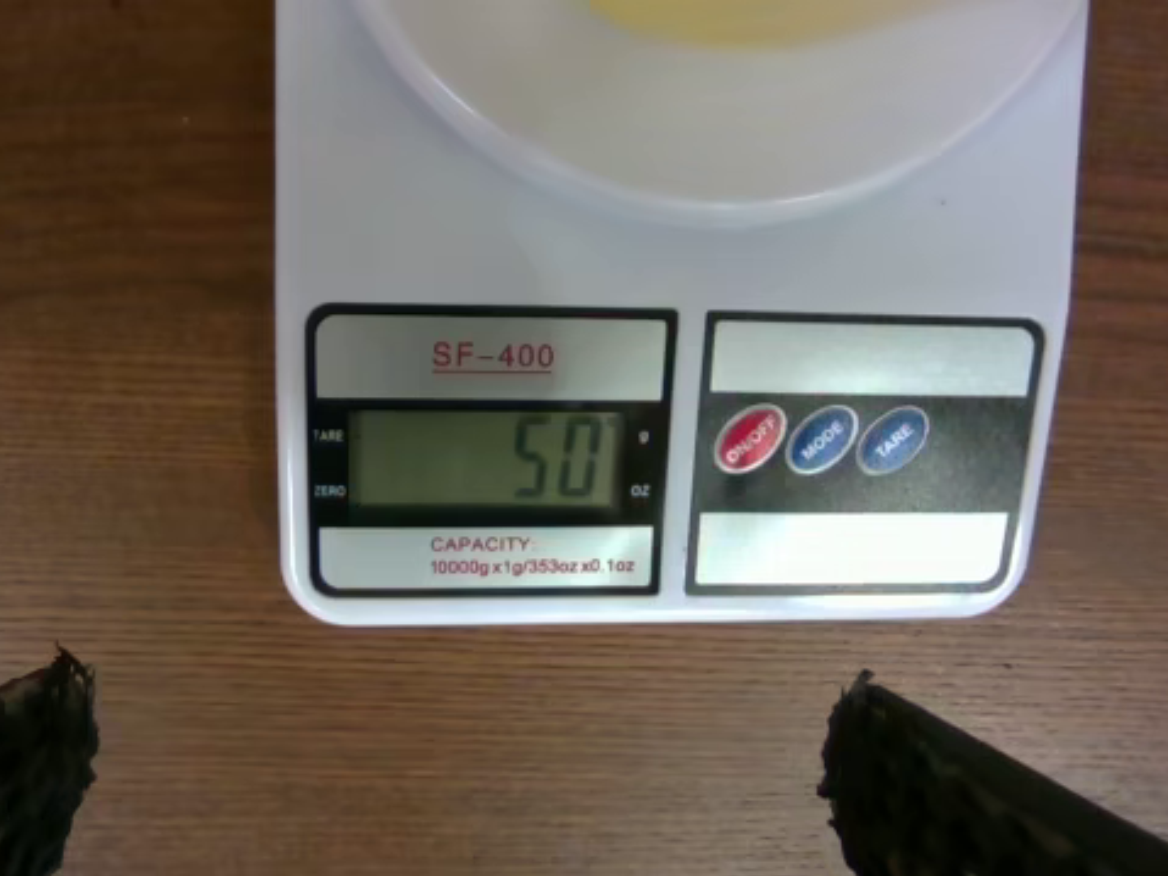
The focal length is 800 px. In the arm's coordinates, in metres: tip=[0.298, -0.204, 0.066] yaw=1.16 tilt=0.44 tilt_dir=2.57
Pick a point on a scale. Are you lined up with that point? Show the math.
Scale: at (676, 259)
Going straight down, the gripper lands at: (447, 604)
Error right in the picture ≈ 0.041 m
Error up in the picture ≈ 0.066 m
Picture right, in the arm's axes = (cos(yaw), sin(yaw)) = (cos(1.16), sin(1.16)) = (0.399, 0.917)
Picture up, in the arm's axes = (-sin(yaw), cos(yaw)) = (-0.917, 0.399)
Move = error right * picture right + error up * picture up = 0.041 * (0.399, 0.917) + 0.066 * (-0.917, 0.399) = (-0.044, 0.064) m
Goal = tip + move = (0.298, -0.204) + (-0.044, 0.064) = (0.254, -0.140) m
Length of the move = sqrt((-0.044)^2 + 0.064^2) = 0.078 m
Lined up (within 0.02 m)? 0.078 >= 0.02, so no
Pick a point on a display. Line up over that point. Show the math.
Display: at (432, 459)
Going straight down, the gripper lands at: (447, 604)
Error right in the picture ≈ -0.003 m
Error up in the picture ≈ 0.028 m
Picture right, in the arm's axes = (cos(yaw), sin(yaw)) = (cos(1.16), sin(1.16)) = (0.399, 0.917)
Picture up, in the arm's axes = (-sin(yaw), cos(yaw)) = (-0.917, 0.399)
Move = error right * picture right + error up * picture up = -0.003 * (0.399, 0.917) + 0.028 * (-0.917, 0.399) = (-0.027, 0.008) m
Goal = tip + move = (0.298, -0.204) + (-0.027, 0.008) = (0.271, -0.196) m
Length of the move = sqrt((-0.027)^2 + 0.008^2) = 0.028 m
Lined up before the move (within 0.02 m)? 0.028 >= 0.02, so no
